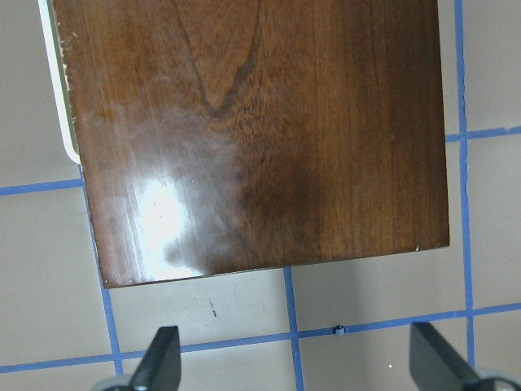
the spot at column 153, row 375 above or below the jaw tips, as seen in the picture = Below.
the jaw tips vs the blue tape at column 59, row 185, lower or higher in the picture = Lower.
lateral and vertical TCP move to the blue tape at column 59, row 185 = 27.2 centimeters left and 3.6 centimeters up.
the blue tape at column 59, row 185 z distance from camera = 47.6 centimeters.
